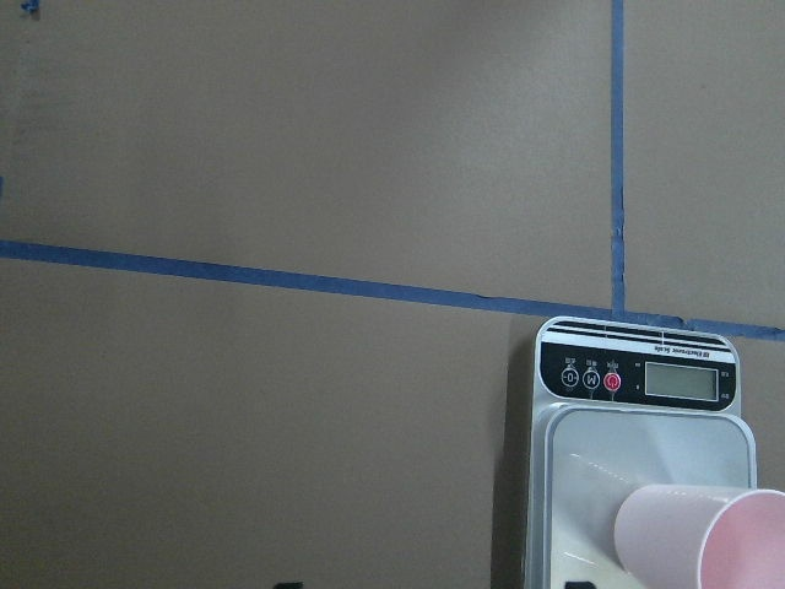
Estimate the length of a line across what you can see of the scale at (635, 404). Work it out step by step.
Physical span ≈ 14.7 cm
Opposite edges: (530, 452), (755, 462)
Span in the image = sqrt((755 - 530)^2 + (462 - 452)^2) = 225 px
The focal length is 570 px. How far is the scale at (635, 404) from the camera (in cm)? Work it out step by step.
Depth = focal length * physical span / span in the image = 570 * 14.7 / 225 = 37.2 cm
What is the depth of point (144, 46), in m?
0.362
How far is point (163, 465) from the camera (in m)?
0.330
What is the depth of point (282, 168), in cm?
36.7
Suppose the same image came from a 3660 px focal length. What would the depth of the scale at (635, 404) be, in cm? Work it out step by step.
Depth = focal length * physical span / span in the image = 3660 * 14.7 / 225 = 239.1 cm
